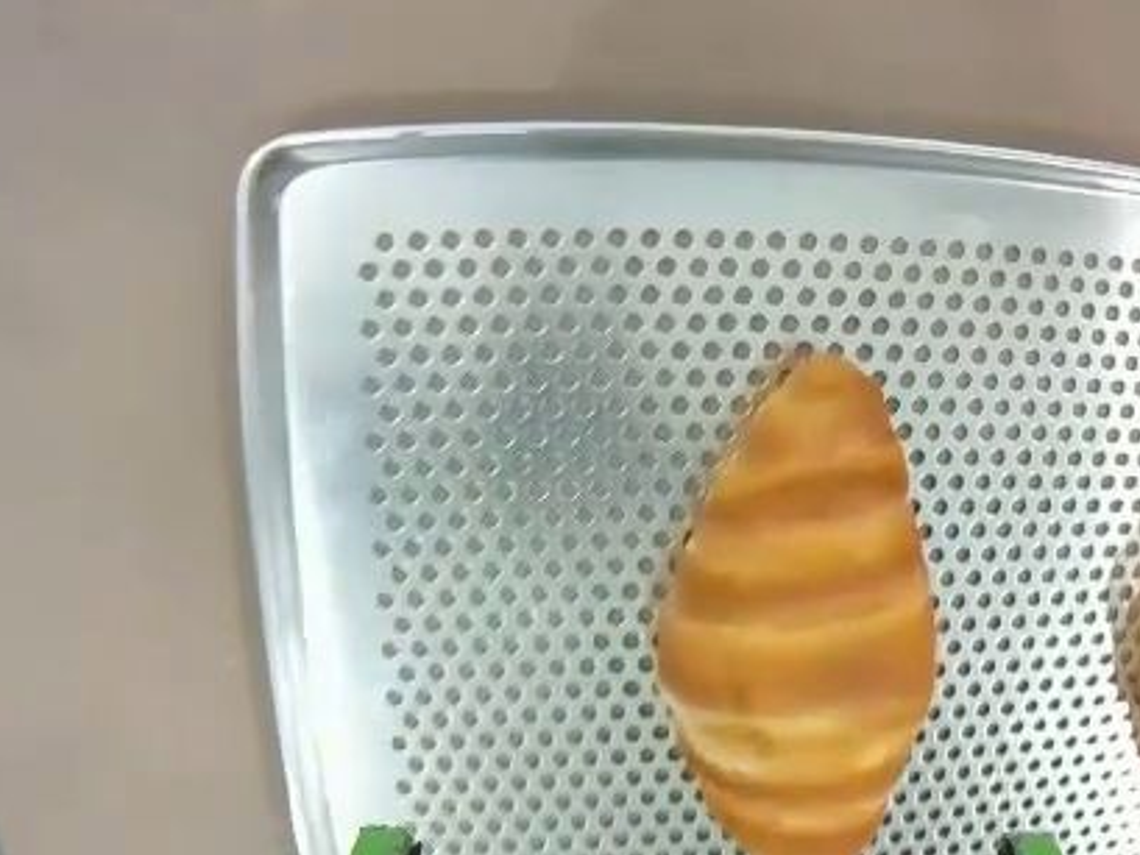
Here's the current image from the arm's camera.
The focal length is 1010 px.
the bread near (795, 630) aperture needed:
6.8 cm
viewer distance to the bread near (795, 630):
23.0 cm
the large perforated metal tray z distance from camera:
24.1 cm
